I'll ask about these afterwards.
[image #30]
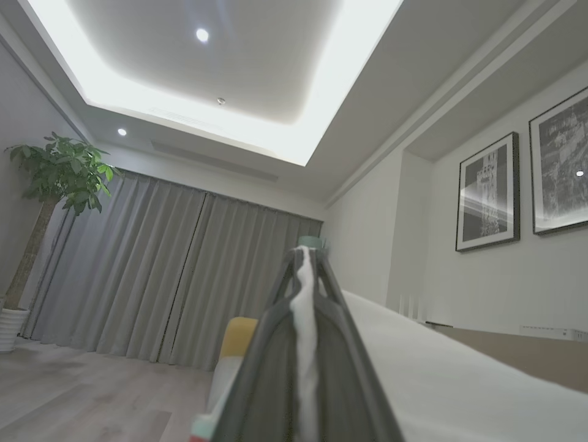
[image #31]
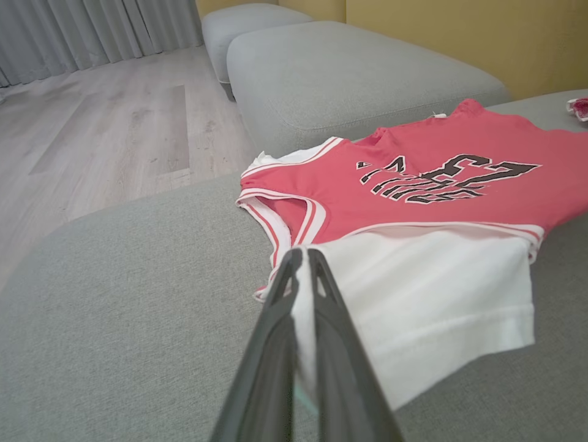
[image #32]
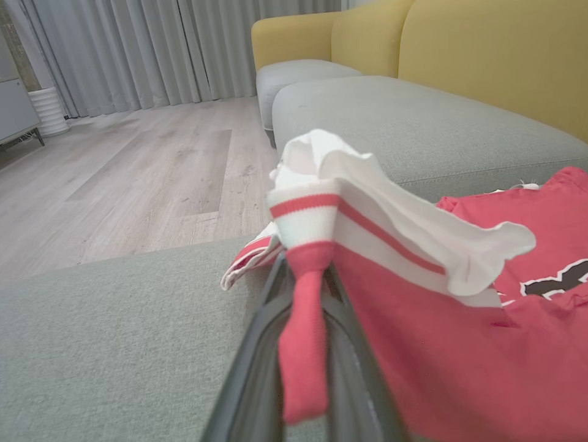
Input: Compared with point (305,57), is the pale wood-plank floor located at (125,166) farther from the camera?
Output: No.
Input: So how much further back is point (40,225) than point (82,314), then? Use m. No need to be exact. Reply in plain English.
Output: That's about 0.9 meters.
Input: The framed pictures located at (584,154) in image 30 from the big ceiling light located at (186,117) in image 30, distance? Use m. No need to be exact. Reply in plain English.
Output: Just about 3.0 meters.
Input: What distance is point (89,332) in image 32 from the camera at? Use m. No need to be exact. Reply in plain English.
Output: It's 0.2 meters away.
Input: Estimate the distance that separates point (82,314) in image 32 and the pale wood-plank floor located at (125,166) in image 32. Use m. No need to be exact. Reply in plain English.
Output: Best guess: 1.7 meters.
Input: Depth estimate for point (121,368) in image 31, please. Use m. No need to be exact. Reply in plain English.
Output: It's about 0.2 meters away.
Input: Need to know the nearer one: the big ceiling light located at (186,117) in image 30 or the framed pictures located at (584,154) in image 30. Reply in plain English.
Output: the framed pictures
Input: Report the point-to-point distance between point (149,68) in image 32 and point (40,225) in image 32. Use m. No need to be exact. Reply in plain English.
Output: approx 2.5 meters
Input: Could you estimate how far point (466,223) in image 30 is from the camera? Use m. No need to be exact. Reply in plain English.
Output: Estimated at 1.7 meters.
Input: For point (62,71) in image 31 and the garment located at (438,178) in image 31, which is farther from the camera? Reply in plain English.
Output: Looks like point (62,71) in image 31.
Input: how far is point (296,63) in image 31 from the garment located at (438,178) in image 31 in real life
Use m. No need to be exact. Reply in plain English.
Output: Straight line: 0.7 meters.
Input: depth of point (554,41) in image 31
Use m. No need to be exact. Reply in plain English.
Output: I'd say 0.6 meters.
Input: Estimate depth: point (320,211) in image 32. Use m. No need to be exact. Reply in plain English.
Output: The depth is 0.1 meters.
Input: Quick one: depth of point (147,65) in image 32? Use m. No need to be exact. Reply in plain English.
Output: 3.1 meters.
